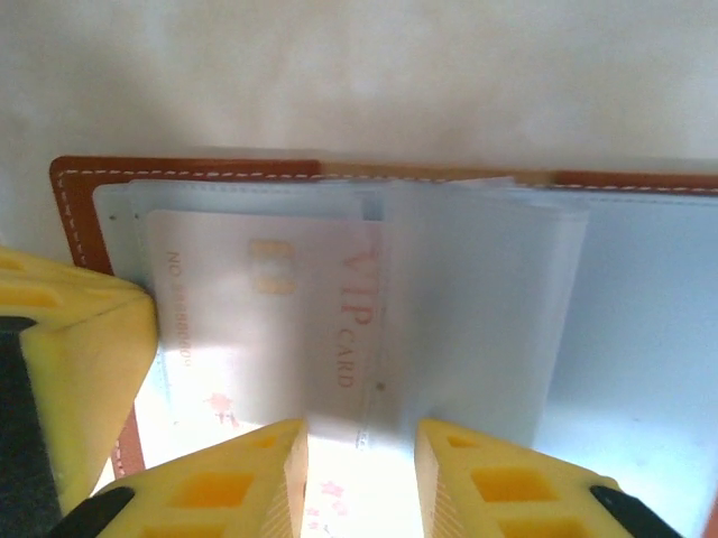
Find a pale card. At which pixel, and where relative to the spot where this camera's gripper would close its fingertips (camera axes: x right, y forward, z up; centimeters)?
(269, 325), offset (-2.0, 0.1, 2.4)

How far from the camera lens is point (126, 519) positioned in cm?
5.7

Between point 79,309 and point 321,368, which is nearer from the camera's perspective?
point 79,309

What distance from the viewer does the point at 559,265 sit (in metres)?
0.082

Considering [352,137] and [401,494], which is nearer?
[352,137]

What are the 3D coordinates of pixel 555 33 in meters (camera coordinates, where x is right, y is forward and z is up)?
(0.033, 0.074, 0.041)

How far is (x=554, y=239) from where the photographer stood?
0.263 feet

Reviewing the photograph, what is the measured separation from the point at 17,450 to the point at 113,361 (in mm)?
20

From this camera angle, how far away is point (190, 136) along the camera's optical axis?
89mm

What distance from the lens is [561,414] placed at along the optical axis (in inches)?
3.84

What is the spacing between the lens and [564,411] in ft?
0.319

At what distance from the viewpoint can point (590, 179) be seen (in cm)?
8.2

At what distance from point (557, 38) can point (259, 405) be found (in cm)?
9.5

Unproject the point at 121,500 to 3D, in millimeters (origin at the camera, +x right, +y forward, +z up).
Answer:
(-33, 60, -31)

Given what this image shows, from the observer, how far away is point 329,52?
0.262 ft

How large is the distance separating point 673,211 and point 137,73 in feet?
0.348
